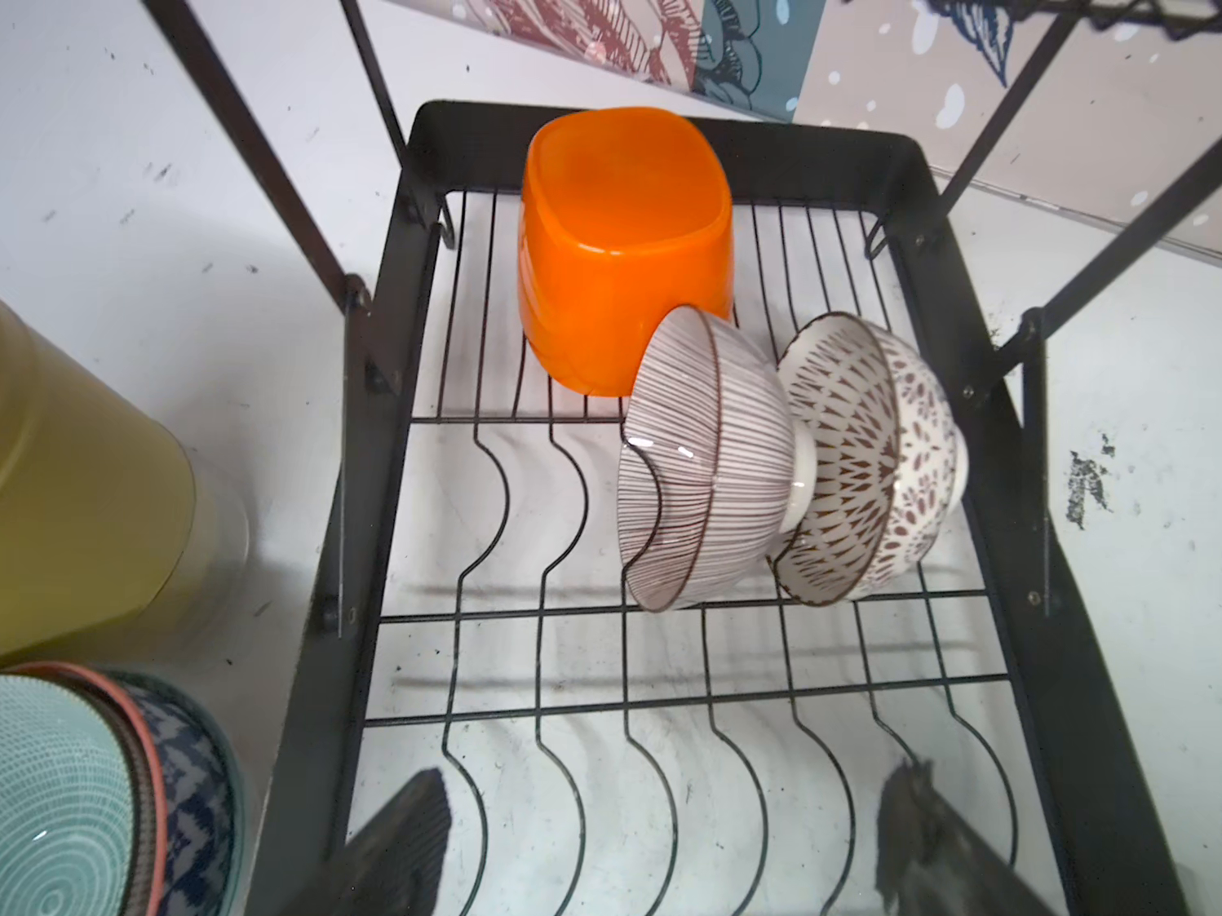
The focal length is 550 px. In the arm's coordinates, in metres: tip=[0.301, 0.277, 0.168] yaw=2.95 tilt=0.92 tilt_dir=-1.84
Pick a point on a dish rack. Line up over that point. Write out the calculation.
Dish rack: pixel (668, 756)
Where the gripper would land: (627, 779)
Gap right in the image ~ 0.017 m
Gap up in the image ~ 0.007 m
Image right, in the arm's axes = (cos(yaw), sin(yaw)) = (cos(2.95), sin(2.95)) = (-0.982, 0.190)
Image up, in the arm's axes = (-sin(yaw), cos(yaw)) = (-0.190, -0.982)
Move = gap right * image right + gap up * image up = 0.017 * (-0.982, 0.190) + 0.007 * (-0.190, -0.982) = (-0.018, -0.004) m
Target = tip + move = (0.301, 0.277) + (-0.018, -0.004) = (0.283, 0.273) m
Distance to move = sqrt((-0.018)**2 + (-0.004)**2) = 0.018 m
Lined up before the move (within 0.02 m)? 0.018 < 0.02, so yes
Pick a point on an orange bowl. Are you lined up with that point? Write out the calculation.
Orange bowl: pixel (625, 222)
Where the gripper would land: (627, 779)
Gap right in the image ~ -0.009 m
Gap up in the image ~ 0.192 m
Image right, in the arm's axes = (cos(yaw), sin(yaw)) = (cos(2.95), sin(2.95)) = (-0.982, 0.190)
Image up, in the arm's axes = (-sin(yaw), cos(yaw)) = (-0.190, -0.982)
Move = gap right * image right + gap up * image up = -0.009 * (-0.982, 0.190) + 0.192 * (-0.190, -0.982) = (-0.028, -0.190) m
Target = tip + move = (0.301, 0.277) + (-0.028, -0.190) = (0.273, 0.087) m
Distance to move = sqrt((-0.028)**2 + (-0.190)**2) = 0.192 m
Lined up (within 0.02 m)? 0.192 >= 0.02, so no
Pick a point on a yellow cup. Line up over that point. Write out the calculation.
Yellow cup: pixel (59, 524)
Where the gripper would land: (627, 779)
Gap right in the image ~ -0.173 m
Gap up in the image ~ 0.066 m
Image right, in the arm's axes = (cos(yaw), sin(yaw)) = (cos(2.95), sin(2.95)) = (-0.982, 0.190)
Image up, in the arm's axes = (-sin(yaw), cos(yaw)) = (-0.190, -0.982)
Move = gap right * image right + gap up * image up = -0.173 * (-0.982, 0.190) + 0.066 * (-0.190, -0.982) = (0.157, -0.098) m
Target = tip + move = (0.301, 0.277) + (0.157, -0.098) = (0.458, 0.179) m
Distance to move = sqrt(0.157**2 + (-0.098)**2) = 0.185 m
Lined up before the move (within 0.02 m)? 0.185 >= 0.02, so no
